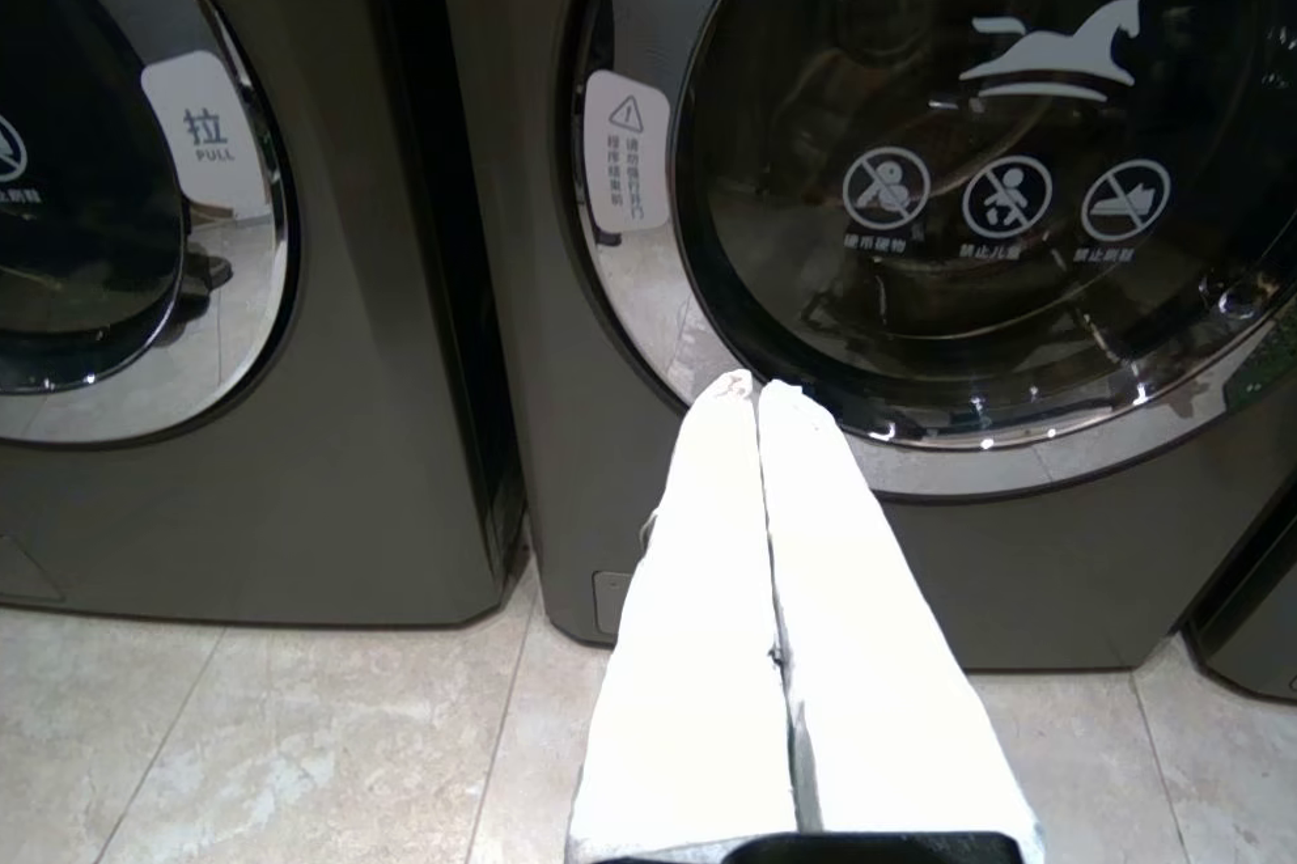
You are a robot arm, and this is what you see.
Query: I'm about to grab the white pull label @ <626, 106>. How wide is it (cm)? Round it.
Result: It's about 5cm across.
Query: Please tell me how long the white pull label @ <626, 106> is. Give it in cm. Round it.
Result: It measures roughly 9cm.
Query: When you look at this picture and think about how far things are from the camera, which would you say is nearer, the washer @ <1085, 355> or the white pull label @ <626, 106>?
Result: The white pull label is closest.
